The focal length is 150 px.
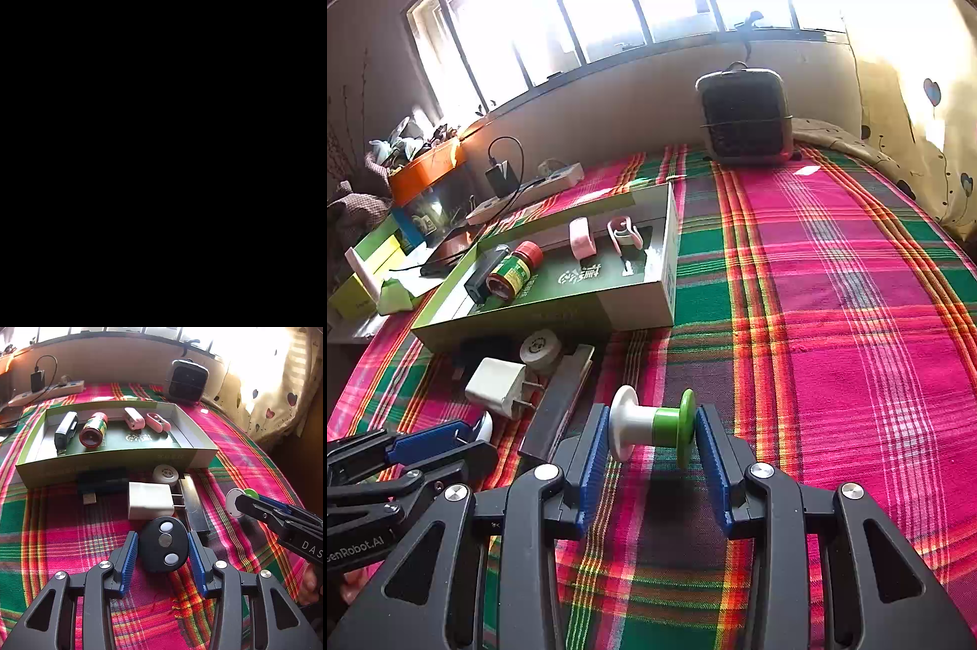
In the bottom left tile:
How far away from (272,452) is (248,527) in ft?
3.07

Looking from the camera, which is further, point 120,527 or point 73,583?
point 120,527

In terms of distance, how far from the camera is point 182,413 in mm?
252

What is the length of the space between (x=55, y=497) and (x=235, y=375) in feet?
2.44

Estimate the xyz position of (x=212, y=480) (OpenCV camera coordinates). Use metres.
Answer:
(0.069, -0.011, 0.200)

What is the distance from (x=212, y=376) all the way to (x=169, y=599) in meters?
0.75

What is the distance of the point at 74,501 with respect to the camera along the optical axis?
0.13 meters

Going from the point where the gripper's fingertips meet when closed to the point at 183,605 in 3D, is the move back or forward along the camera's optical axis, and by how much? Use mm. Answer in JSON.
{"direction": "back", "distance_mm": 32}

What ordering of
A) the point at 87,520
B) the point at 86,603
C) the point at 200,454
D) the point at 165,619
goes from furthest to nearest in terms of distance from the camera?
the point at 200,454 → the point at 87,520 → the point at 165,619 → the point at 86,603

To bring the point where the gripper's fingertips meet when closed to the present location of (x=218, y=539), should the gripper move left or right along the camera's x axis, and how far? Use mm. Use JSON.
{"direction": "right", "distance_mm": 59}

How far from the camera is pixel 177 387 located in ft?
1.18

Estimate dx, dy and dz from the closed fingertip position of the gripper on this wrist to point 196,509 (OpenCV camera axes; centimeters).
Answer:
(3.5, -2.0, 2.2)

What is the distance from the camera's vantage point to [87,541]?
0.11 meters

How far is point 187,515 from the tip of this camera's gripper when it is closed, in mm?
35

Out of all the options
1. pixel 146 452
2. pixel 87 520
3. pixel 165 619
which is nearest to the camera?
pixel 165 619

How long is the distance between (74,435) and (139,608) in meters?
0.23

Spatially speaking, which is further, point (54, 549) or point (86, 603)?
point (54, 549)

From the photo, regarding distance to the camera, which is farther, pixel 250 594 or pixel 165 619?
pixel 165 619

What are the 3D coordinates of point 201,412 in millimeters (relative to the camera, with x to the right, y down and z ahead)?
(114, -222, 395)

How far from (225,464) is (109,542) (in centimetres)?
21.1

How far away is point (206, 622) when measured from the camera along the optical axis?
87 millimetres

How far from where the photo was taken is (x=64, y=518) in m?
0.12

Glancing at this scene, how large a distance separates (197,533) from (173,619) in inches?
3.22

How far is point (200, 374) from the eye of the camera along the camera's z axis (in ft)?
1.08

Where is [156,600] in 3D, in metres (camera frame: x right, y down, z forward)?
(-0.004, 0.086, 0.095)

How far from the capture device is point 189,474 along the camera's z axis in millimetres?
181

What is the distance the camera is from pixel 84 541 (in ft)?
0.37
